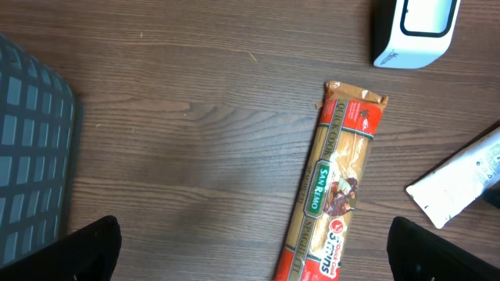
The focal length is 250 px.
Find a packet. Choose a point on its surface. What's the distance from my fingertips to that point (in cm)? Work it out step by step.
Where the fingertips would meet: at (248, 231), depth ≈ 9.5 cm
Packet: at (353, 105), depth ≈ 35.9 cm
Forward = object depth − fingertip depth = 35.9 − 9.5 = 26.4 cm
Right of the fingertips ≈ 14.6 cm
Down from the fingertips ≈ -8.4 cm
Straight-line distance = √(forward² + right² + down²) = √(26.4² + 14.6² + (-8.4)²) = 31.3 cm
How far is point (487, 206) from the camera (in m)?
0.403
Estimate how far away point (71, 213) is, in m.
0.358
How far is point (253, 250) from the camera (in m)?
0.371
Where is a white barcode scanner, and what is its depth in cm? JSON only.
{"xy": [412, 23], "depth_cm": 34.5}
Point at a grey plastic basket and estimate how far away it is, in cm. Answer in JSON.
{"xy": [39, 105], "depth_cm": 27.2}
